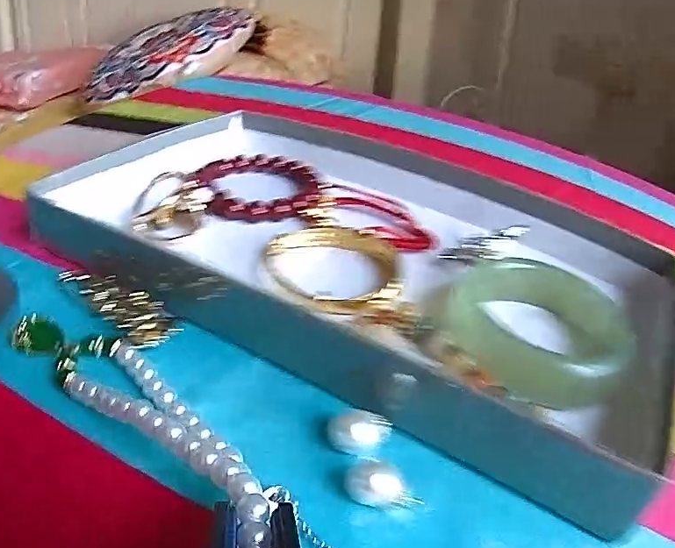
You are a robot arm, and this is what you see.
- I'd like to know which is nearer the camera: the point at (x=79, y=323) or the patterned cushion at (x=173, y=52). Write "null" for anything that's not in the picture.
- The point at (x=79, y=323).
- What is the direct line distance between the point at (x=404, y=95) and the point at (x=489, y=394)? A rough figure will do.
- 1134mm.
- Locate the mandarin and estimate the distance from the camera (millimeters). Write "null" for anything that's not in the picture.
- null
- How far is the point at (x=319, y=473) from the point at (x=46, y=103)? A rough figure will do.
- 1375mm.
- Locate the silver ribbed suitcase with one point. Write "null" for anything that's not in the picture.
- null
- Where in the image do you see the teal jewelry box, and how far from the camera (in millimeters)? Write "null" for anything that's not in the picture.
- (x=331, y=345), 168mm
